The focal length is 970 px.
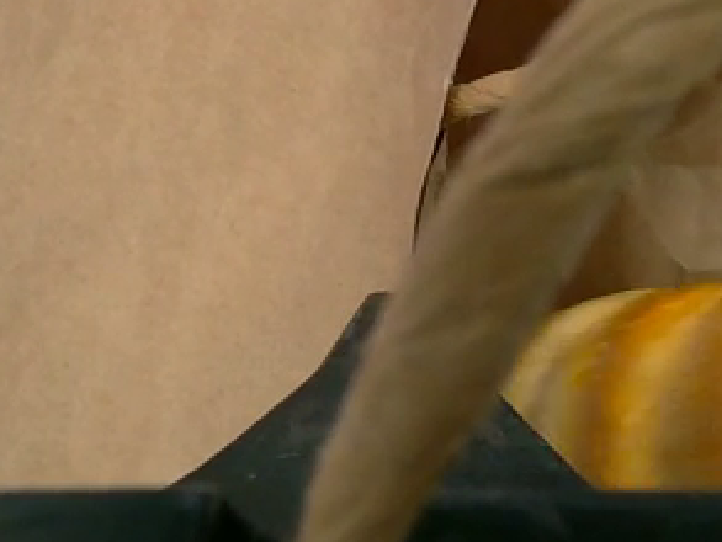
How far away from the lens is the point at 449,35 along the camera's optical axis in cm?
14.1

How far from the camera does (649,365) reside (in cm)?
14.9

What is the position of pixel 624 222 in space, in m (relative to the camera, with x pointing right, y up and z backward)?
(0.070, 0.013, -0.250)

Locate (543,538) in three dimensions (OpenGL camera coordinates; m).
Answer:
(0.006, -0.009, -0.034)

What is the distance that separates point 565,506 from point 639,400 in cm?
11.9

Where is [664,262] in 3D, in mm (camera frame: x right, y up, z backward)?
(81, 2, -250)

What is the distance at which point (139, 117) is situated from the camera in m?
0.197

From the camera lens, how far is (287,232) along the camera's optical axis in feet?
0.545

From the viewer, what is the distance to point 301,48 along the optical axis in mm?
172

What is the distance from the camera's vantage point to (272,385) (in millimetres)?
159

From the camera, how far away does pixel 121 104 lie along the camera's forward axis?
201 millimetres

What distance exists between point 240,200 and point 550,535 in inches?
5.76

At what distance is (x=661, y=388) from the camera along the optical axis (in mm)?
145

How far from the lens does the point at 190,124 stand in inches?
7.41
